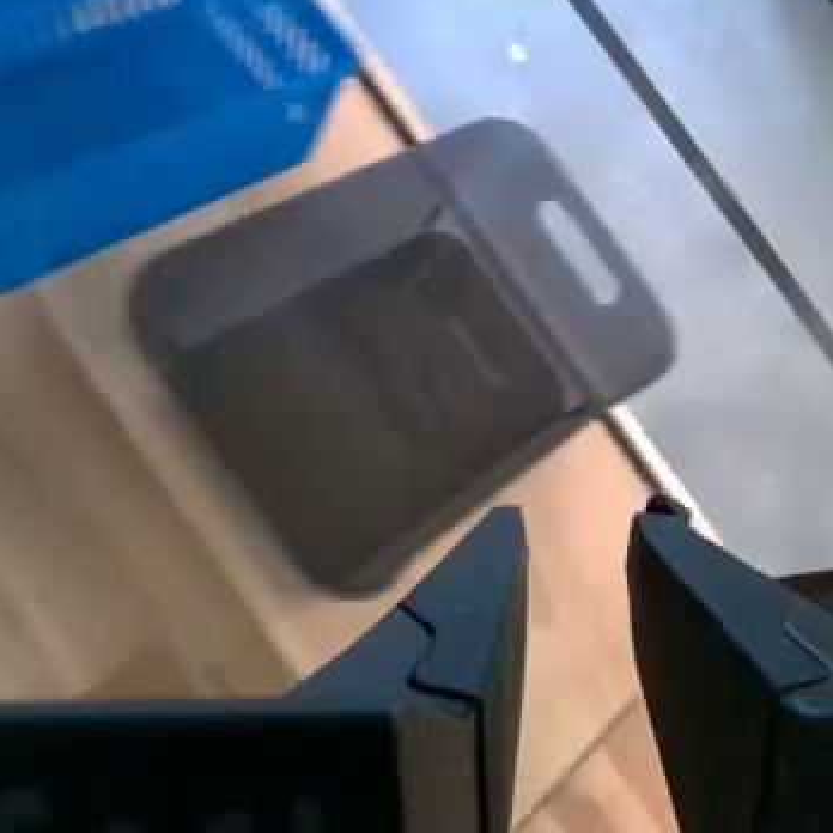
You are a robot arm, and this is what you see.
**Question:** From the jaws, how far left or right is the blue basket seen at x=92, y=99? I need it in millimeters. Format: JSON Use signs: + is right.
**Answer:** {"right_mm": -198}

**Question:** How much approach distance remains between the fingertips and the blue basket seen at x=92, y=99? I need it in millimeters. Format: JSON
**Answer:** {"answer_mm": 274}

